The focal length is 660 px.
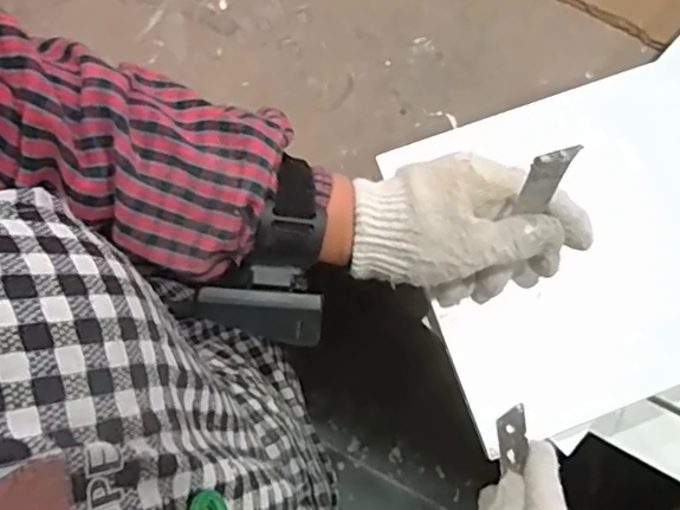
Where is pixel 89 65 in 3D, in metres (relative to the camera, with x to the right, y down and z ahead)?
(-0.111, -0.085, 0.301)

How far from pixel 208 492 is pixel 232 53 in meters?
0.357

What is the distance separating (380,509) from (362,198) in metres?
0.982

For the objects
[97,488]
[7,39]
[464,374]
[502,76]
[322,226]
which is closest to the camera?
[97,488]

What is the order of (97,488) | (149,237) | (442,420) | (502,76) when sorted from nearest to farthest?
(97,488) → (149,237) → (502,76) → (442,420)

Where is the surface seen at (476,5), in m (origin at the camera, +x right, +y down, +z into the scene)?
(0.107, -0.195, 0.501)

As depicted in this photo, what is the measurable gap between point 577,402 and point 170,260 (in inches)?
9.90

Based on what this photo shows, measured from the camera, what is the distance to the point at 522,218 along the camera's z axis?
35.0cm

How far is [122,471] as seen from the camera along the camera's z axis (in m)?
0.202

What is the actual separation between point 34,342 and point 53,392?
0.015 metres

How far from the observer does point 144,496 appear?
8.17 inches

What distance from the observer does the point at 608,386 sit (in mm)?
399

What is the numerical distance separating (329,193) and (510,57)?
22.6cm

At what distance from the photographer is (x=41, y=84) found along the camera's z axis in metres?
0.281

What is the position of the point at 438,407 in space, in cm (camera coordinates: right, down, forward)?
(18.7, 28.3, 124.4)

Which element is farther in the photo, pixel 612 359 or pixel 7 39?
pixel 612 359

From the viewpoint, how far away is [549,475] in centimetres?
37.3

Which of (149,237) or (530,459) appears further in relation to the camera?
(530,459)

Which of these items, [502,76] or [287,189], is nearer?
[287,189]

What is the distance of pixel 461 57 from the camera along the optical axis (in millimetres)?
494

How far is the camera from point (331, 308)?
49.49 inches

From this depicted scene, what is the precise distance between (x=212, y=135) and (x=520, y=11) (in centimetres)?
29.7

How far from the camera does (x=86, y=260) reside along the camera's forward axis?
216 millimetres
